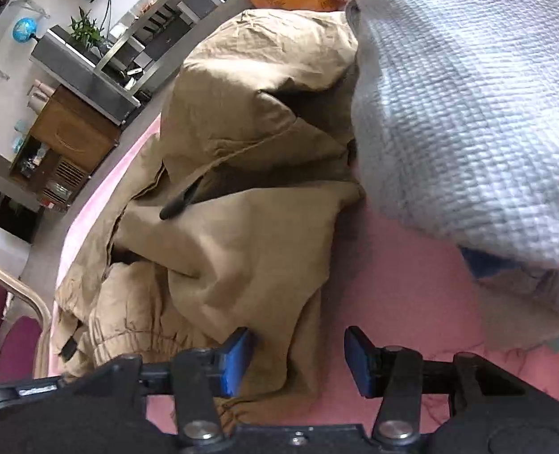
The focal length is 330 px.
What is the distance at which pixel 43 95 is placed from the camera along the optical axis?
166.0 cm

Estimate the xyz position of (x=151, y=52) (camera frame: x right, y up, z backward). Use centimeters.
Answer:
(-85.3, 116.8, -185.3)

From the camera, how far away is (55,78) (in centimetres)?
166.9

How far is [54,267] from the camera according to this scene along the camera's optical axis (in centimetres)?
182.0

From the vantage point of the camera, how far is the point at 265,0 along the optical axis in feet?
1.04

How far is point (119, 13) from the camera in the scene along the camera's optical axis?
1647 millimetres

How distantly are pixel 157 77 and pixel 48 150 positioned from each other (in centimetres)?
91.3

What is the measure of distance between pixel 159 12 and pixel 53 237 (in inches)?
71.67

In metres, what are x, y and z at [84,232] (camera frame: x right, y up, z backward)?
(-0.288, -0.002, -0.424)

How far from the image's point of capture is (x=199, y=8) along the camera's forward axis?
64.74 inches

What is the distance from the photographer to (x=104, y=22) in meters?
1.66

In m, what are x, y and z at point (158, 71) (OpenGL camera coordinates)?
(-0.832, 1.074, -1.964)

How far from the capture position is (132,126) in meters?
1.99

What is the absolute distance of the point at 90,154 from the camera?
197.9cm

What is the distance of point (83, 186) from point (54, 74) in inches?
34.07
